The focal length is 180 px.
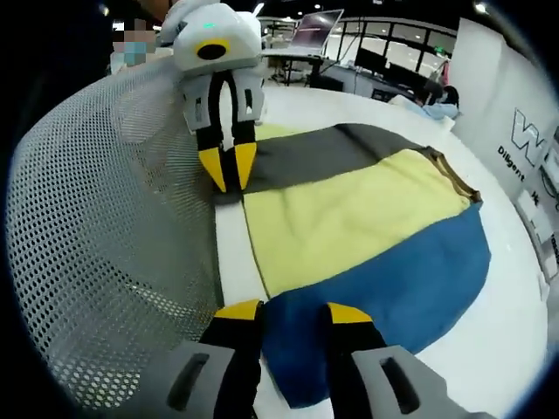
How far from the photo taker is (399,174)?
242 millimetres

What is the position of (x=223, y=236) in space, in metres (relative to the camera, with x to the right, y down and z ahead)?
(-0.057, 0.016, 0.151)

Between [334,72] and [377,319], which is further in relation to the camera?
[334,72]

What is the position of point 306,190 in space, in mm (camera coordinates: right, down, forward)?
(17, -29, 191)

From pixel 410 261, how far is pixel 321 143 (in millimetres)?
193

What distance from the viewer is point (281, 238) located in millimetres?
153

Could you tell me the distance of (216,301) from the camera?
122 mm

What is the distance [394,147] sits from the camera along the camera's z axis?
0.261m

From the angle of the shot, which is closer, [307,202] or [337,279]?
[337,279]

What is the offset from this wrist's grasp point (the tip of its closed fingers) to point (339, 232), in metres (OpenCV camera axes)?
(0.034, -0.042, 0.036)

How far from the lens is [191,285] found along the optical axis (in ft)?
0.371

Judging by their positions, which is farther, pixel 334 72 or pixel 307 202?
pixel 334 72

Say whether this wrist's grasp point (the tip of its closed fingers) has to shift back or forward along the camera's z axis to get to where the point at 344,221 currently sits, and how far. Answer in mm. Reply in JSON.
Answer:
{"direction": "forward", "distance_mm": 45}

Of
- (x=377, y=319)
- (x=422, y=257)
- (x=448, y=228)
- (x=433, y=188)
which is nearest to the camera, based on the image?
(x=377, y=319)

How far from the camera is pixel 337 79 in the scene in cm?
201.5

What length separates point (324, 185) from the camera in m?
0.200

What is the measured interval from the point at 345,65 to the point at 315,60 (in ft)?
7.414

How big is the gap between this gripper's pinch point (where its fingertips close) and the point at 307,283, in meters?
0.008

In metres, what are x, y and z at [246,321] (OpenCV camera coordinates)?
(-0.022, 0.052, 0.082)

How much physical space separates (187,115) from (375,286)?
0.749 ft

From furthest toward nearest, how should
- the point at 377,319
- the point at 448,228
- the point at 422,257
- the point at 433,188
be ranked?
the point at 433,188
the point at 448,228
the point at 422,257
the point at 377,319

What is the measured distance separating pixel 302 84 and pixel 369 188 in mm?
4130

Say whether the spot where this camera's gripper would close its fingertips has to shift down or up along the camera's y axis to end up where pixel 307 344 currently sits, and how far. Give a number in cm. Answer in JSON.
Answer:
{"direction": "down", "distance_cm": 2.8}

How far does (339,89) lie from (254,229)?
267.9cm

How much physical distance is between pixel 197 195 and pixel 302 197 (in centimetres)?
10.5

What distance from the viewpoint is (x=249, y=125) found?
15.7cm

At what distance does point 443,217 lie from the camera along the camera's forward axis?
196 mm
